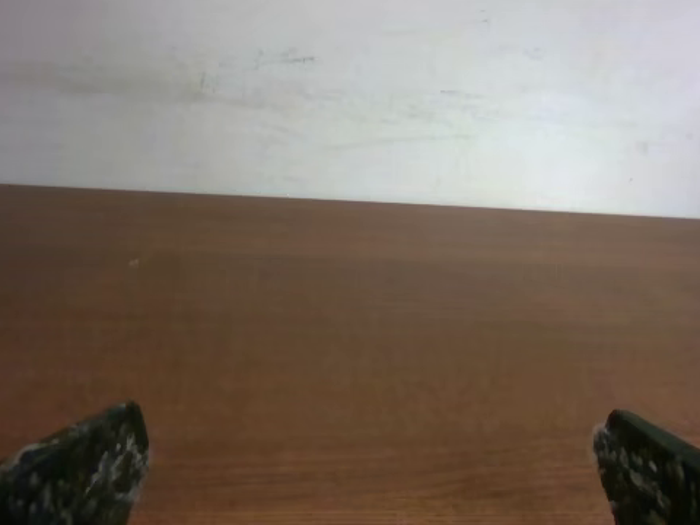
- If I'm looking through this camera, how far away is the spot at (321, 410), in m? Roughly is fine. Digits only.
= 0.32
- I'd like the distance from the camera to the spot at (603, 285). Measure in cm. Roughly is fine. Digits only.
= 48
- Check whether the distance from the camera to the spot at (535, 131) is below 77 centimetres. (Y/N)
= Y
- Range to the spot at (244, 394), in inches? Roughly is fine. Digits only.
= 13
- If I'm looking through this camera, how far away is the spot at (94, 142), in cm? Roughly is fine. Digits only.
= 60
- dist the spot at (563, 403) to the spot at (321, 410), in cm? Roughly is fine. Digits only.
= 18
